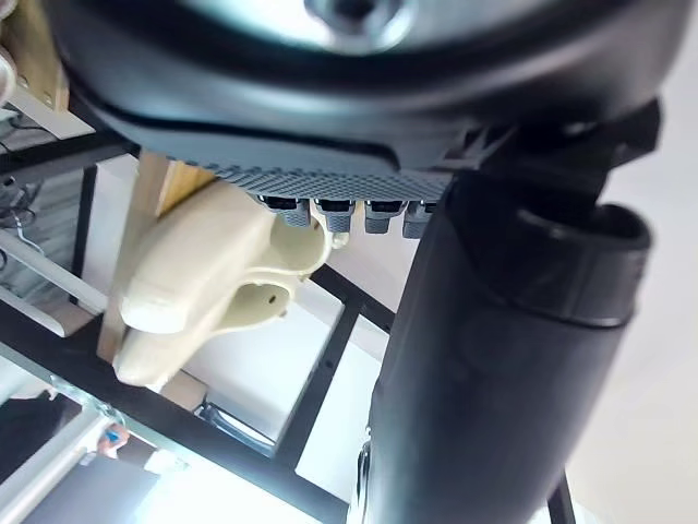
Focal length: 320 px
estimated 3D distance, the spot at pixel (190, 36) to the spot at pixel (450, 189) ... 4cm.
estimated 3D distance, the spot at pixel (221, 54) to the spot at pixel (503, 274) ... 4cm.
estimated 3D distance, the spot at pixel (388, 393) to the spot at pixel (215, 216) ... 19cm.
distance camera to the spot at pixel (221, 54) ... 4cm.
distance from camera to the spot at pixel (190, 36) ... 3cm.
